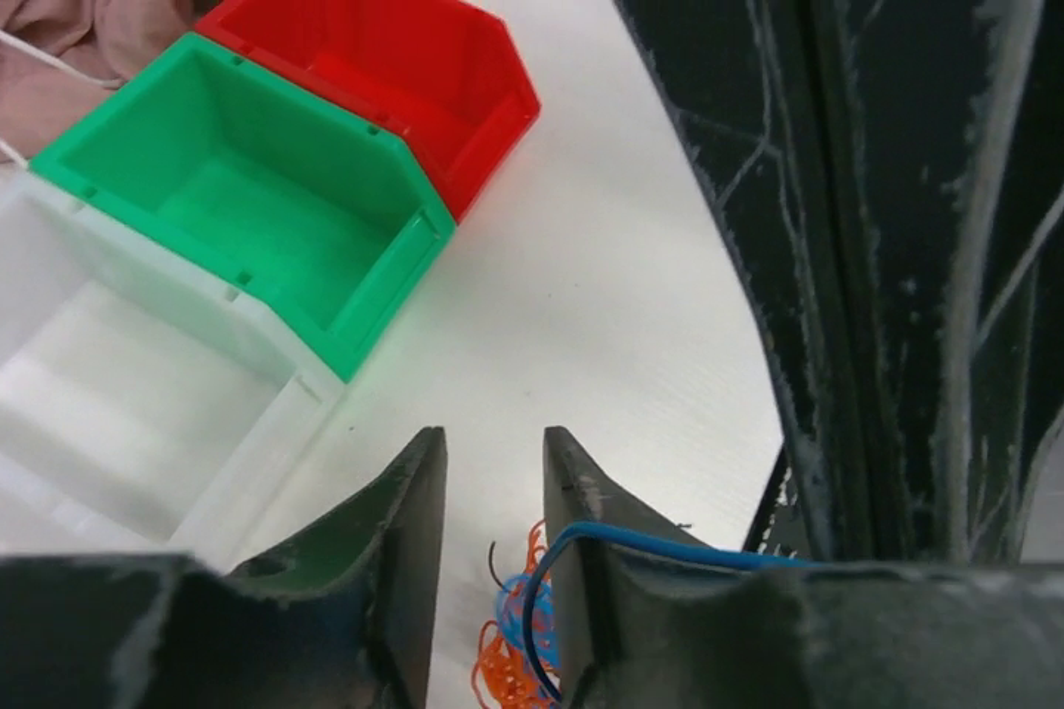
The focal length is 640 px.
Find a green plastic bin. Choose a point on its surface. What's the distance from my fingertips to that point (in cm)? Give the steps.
Where the fingertips would meet: pixel (492, 436), depth: about 14.9 cm
Green plastic bin: pixel (253, 177), depth: about 41.2 cm
Forward = object depth - fingertip depth = 41.2 - 14.9 = 26.3 cm
Right of the fingertips: about -15.8 cm
Down from the fingertips: about -13.5 cm
Straight-line distance = sqrt(forward^2 + right^2 + down^2) = sqrt(26.3^2 + (-15.8)^2 + (-13.5)^2) = 33.5 cm
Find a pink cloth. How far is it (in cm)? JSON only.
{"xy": [105, 36], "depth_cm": 38.7}
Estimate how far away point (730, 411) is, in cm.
39.9
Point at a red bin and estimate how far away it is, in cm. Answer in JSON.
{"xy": [410, 59], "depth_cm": 44.1}
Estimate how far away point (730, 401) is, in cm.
40.1
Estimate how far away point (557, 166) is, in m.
0.46
